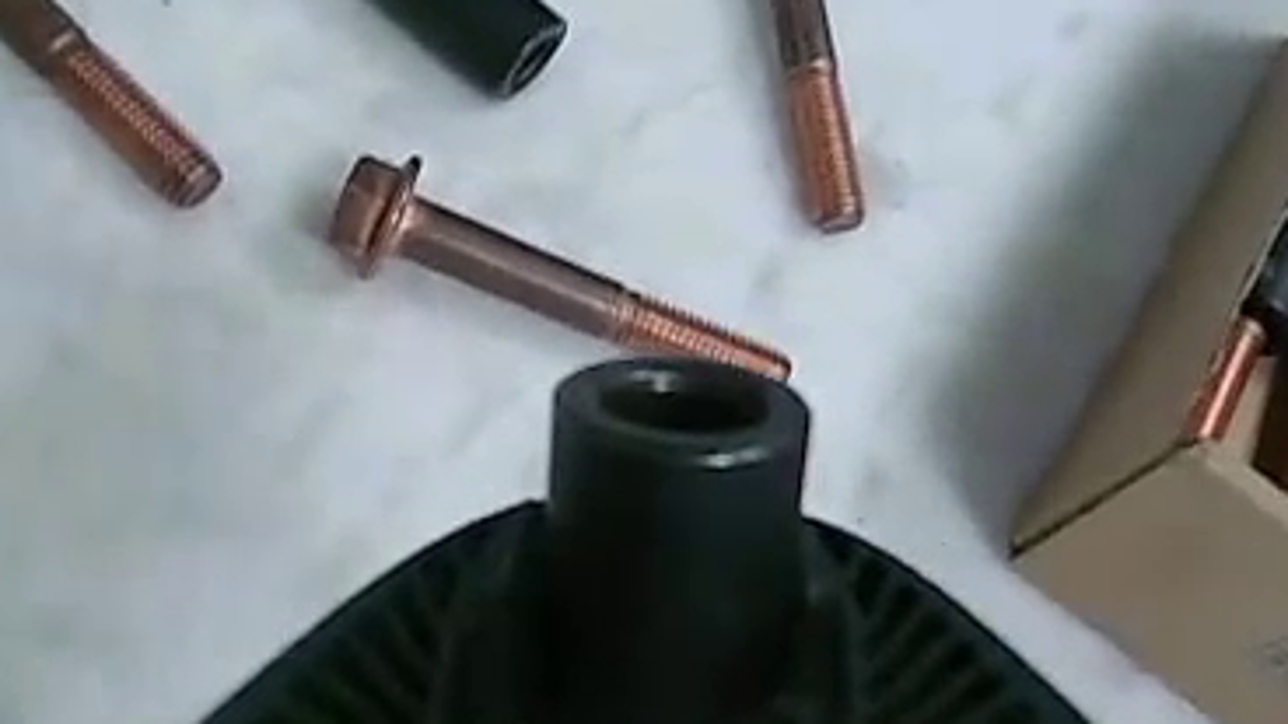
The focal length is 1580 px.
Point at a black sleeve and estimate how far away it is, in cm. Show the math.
Position in the image: (666, 676)
Edge pixels: (549, 616), (804, 629)
Apparent size = sqrt((804 - 549)**2 + (629 - 616)**2) = 255 px
Actual size ~ 2.0 cm
Distance from the camera = focal length * actual size / apparent size = 1580 * 2.0 / 255 = 12.4 cm
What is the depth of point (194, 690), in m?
0.201
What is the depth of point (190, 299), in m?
0.226
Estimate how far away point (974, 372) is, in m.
0.260
